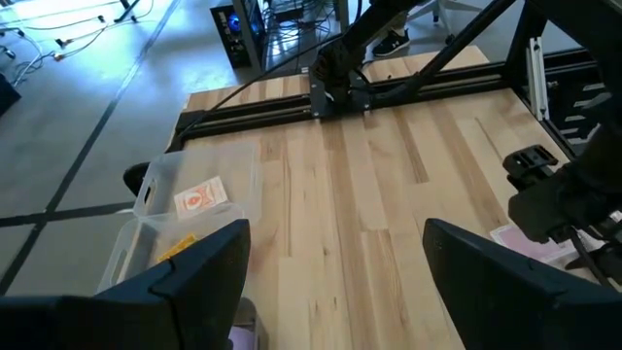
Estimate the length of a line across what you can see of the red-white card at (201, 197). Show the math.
Actual size ~ 9.0 cm
Edge pixels: (176, 209), (223, 188)
Size in pixels = sqrt((223 - 176)**2 + (209 - 188)**2) = 51 px
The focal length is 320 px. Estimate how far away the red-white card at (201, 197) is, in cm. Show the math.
Depth = focal length * actual size / size in pixels = 320 * 9.0 / 51 = 56.5 cm
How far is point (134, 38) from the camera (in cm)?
343.4
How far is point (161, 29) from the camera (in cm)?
346.1
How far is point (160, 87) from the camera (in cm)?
266.6
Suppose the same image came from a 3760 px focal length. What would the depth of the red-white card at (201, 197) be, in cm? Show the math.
Depth = focal length * actual size / size in pixels = 3760 * 9.0 / 51 = 663.5 cm
